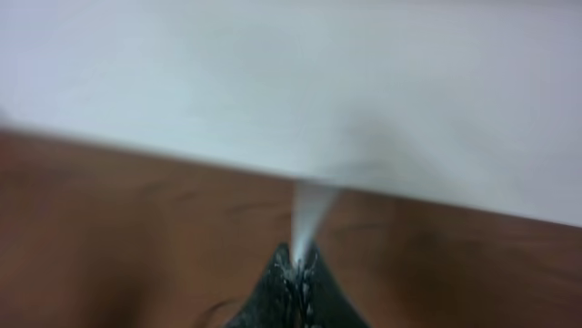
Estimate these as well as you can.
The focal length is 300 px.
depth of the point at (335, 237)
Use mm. 513 millimetres
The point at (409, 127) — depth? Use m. 0.437 metres
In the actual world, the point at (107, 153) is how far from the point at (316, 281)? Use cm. 74.3 centimetres
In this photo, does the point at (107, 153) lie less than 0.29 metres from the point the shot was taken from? no
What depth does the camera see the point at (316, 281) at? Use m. 0.069 metres
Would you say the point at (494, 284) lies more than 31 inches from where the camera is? no
